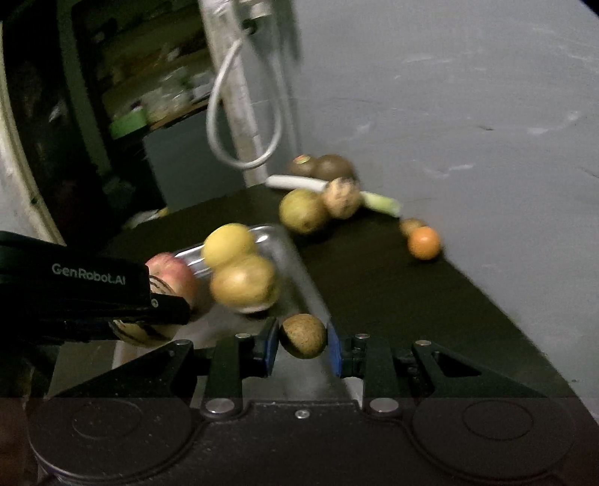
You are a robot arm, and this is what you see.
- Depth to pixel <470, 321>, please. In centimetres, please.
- approximately 20.3 cm
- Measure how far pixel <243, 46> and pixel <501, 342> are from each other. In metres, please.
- approximately 0.756 m
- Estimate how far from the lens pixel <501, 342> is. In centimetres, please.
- approximately 17.8 cm
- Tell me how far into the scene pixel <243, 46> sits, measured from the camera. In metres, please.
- approximately 0.536 m
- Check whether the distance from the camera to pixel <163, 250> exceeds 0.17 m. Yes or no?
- yes
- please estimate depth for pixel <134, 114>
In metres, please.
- approximately 1.397 m
